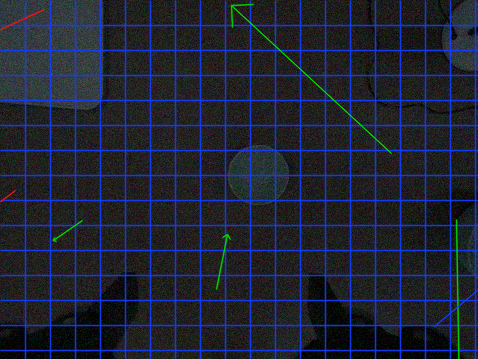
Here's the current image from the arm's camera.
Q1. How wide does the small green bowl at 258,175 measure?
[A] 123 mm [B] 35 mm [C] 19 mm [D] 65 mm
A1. A

